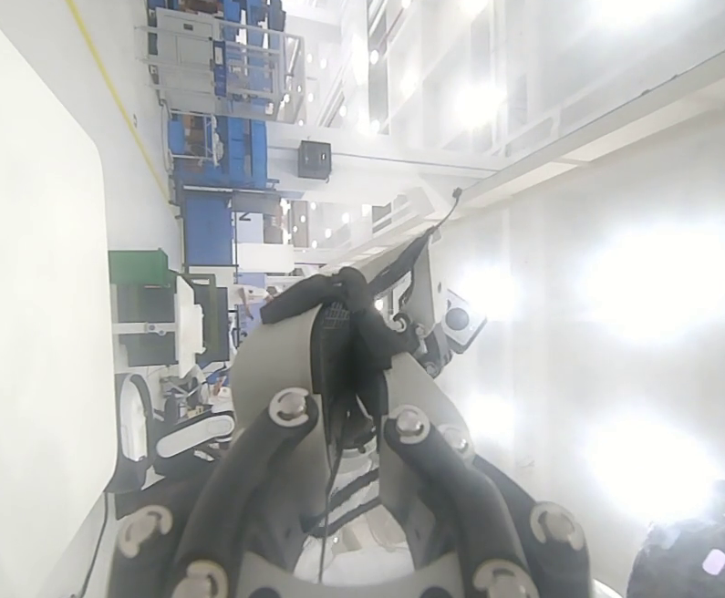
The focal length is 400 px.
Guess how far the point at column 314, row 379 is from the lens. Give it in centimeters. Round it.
12 cm
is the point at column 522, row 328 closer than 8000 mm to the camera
yes
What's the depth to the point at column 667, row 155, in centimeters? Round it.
277 cm
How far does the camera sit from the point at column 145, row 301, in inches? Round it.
108 in
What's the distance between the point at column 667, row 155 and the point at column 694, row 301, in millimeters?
1007 mm
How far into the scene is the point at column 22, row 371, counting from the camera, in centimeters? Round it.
40 cm
